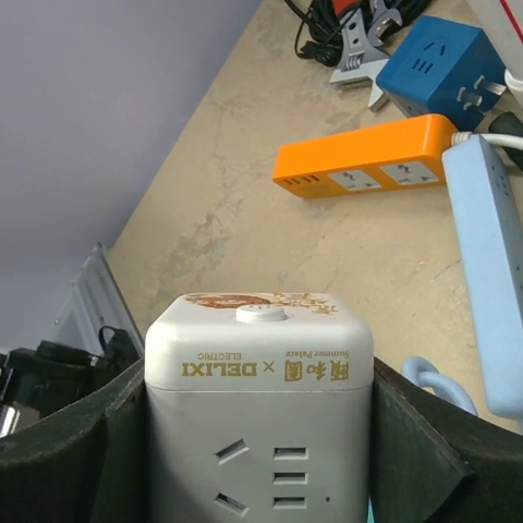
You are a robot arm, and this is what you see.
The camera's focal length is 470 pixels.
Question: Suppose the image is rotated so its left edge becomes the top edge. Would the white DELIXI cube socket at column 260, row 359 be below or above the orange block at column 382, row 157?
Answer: Above

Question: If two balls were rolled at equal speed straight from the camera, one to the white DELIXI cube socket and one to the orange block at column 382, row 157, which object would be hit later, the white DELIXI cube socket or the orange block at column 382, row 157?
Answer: The orange block

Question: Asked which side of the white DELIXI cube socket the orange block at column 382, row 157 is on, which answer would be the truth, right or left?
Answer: Right

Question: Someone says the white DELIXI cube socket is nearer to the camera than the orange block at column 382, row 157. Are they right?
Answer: Yes

